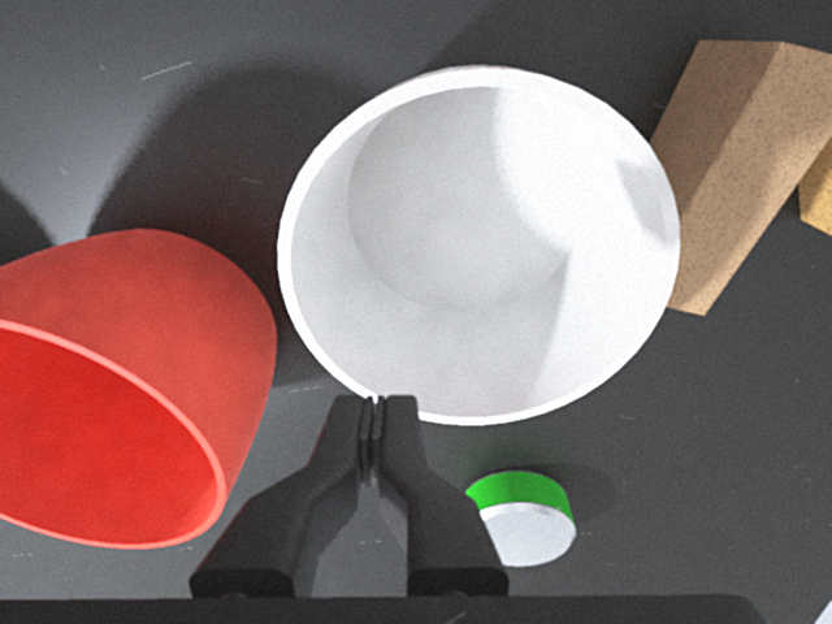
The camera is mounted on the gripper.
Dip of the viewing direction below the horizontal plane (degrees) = 57
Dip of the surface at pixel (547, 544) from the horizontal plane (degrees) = 0
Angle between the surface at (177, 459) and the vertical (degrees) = 5
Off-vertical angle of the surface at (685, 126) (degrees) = 0
